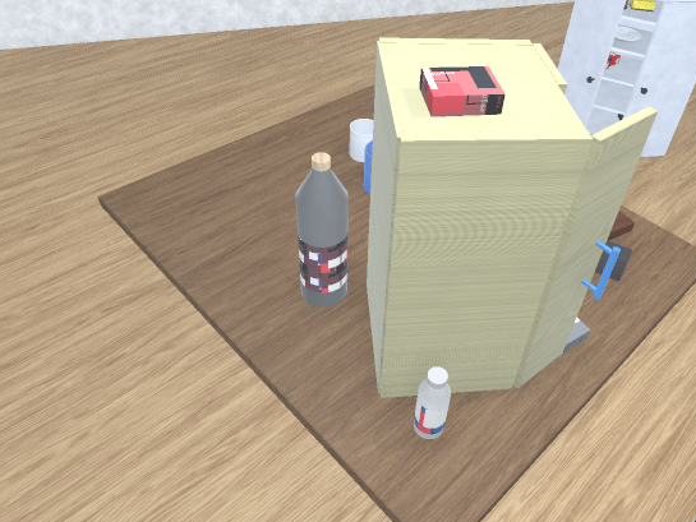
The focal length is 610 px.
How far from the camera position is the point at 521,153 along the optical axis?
678mm

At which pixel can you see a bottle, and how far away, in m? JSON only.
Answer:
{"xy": [432, 403], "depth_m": 0.896}

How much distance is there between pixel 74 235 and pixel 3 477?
894 millimetres

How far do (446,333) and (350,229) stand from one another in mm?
464

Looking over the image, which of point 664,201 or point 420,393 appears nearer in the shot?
point 420,393

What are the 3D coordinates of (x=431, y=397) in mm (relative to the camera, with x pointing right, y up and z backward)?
(123, -199, -893)

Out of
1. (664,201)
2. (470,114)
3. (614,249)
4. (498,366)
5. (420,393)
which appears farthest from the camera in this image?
(664,201)

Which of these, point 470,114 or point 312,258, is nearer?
point 470,114

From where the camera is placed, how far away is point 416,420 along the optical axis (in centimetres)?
95.1

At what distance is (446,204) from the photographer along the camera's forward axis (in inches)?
28.61

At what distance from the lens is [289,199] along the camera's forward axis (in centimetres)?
137.9

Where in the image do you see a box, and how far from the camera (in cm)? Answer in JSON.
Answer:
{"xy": [461, 91], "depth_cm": 68.3}

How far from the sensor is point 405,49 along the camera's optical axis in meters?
0.821

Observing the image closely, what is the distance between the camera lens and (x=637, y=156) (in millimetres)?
761

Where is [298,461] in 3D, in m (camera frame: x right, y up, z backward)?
(-0.125, -0.522, -1.644)

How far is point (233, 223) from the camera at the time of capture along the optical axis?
1.319 m

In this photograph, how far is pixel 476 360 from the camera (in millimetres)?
960

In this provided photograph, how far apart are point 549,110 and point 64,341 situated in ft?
5.518

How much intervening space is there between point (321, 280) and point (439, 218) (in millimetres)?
404
